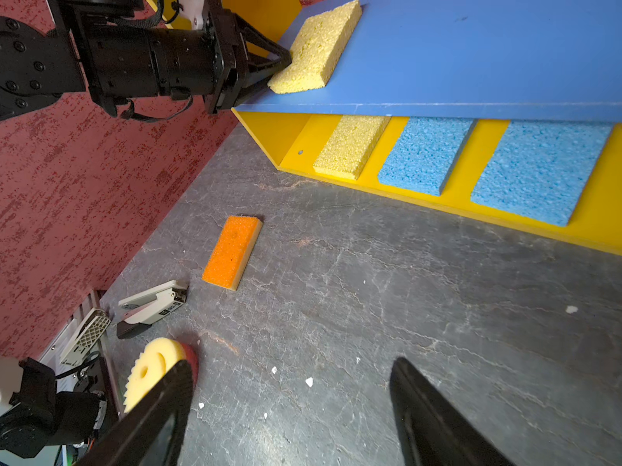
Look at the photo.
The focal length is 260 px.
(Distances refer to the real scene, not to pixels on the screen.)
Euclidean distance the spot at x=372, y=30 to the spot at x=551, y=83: 19.0 cm
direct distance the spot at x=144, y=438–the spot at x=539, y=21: 31.0 cm
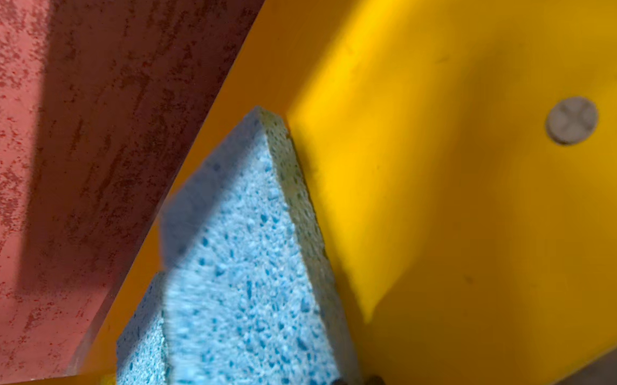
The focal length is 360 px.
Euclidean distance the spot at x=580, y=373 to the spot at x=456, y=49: 7.9 cm
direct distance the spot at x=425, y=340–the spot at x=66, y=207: 36.7 cm
